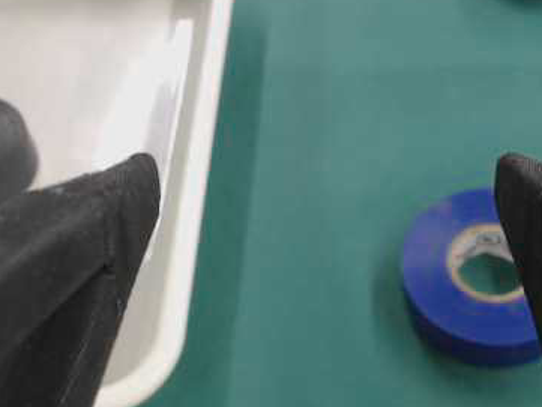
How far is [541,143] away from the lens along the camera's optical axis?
1.464 ft

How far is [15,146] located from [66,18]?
11.0 cm

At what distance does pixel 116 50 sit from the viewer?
51.0 centimetres

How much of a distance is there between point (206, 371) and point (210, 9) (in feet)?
0.579

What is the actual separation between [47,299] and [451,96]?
37.5cm

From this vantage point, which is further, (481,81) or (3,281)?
(481,81)

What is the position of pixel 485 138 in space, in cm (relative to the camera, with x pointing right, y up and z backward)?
(10.3, 3.1, -45.1)

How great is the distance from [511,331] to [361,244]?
0.270ft

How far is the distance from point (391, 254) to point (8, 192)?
7.01 inches

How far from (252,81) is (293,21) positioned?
0.048 meters

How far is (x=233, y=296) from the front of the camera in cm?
41.4

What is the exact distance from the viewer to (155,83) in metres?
0.493

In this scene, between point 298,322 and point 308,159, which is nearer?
point 298,322

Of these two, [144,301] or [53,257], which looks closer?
[53,257]

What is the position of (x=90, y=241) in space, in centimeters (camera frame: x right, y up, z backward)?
(-2.5, -0.5, -13.2)

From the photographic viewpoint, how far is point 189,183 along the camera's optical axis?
39.7 centimetres

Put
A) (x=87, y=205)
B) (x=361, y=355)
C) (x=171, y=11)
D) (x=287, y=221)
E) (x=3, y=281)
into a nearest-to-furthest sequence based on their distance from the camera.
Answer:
(x=3, y=281)
(x=87, y=205)
(x=361, y=355)
(x=287, y=221)
(x=171, y=11)

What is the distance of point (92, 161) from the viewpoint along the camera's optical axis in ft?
1.526

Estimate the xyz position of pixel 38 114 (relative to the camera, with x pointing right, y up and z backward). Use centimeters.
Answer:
(-11.7, 4.5, -48.6)

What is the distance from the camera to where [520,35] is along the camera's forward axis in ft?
1.607

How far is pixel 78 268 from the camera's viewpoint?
12.8 cm

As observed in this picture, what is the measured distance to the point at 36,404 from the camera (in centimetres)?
13.1

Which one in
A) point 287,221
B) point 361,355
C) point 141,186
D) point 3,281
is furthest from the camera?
point 287,221
